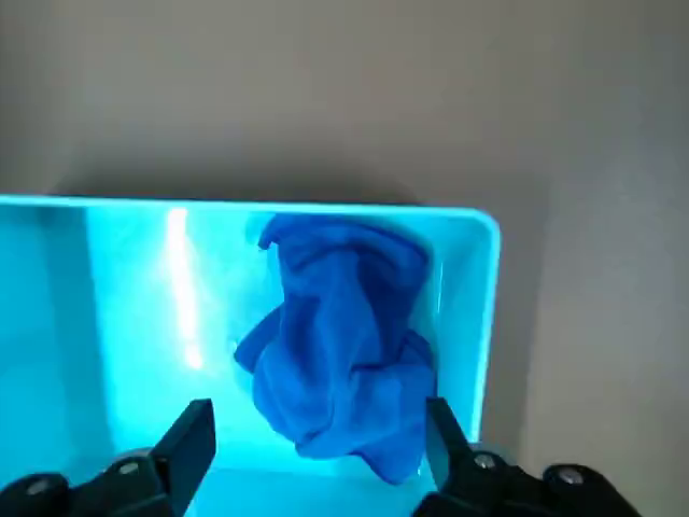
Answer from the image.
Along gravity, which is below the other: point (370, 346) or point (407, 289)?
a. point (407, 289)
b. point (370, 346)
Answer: a
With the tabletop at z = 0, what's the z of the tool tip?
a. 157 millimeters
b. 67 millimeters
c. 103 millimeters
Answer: a
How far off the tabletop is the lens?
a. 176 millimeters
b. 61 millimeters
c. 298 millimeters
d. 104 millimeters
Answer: c
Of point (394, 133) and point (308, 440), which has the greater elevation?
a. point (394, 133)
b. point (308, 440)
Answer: b
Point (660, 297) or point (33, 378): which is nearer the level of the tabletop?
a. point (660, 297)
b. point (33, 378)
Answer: a
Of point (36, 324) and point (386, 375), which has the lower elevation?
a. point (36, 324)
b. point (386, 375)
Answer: a
